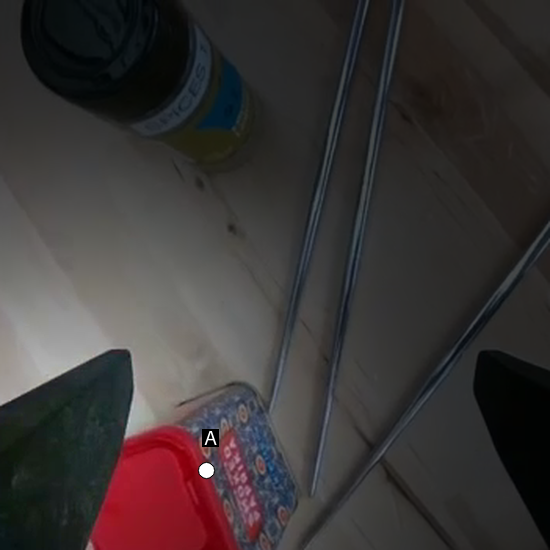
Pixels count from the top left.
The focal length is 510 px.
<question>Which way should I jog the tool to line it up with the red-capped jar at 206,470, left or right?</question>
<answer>Left.</answer>
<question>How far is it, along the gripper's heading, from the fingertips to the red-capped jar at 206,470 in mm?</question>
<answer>34 mm.</answer>
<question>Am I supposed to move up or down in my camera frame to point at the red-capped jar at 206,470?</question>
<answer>Down.</answer>
